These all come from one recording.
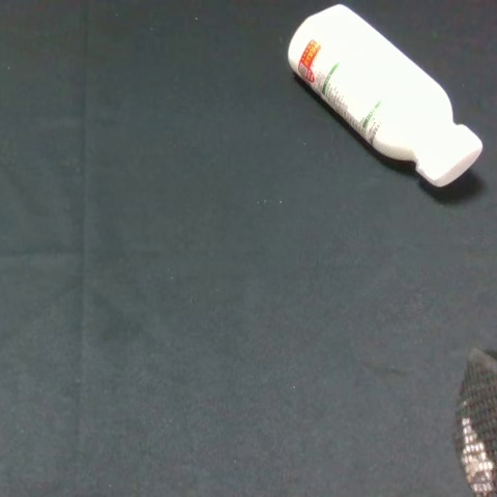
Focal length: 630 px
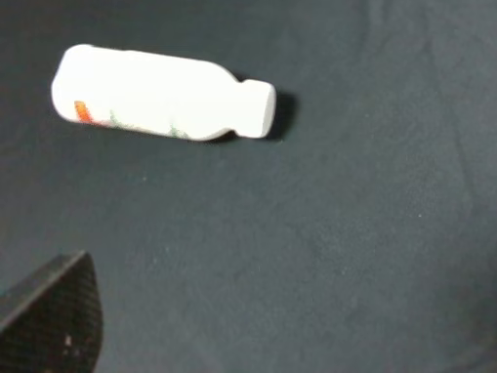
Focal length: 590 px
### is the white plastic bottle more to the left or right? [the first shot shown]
right

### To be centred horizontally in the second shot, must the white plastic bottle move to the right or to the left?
right

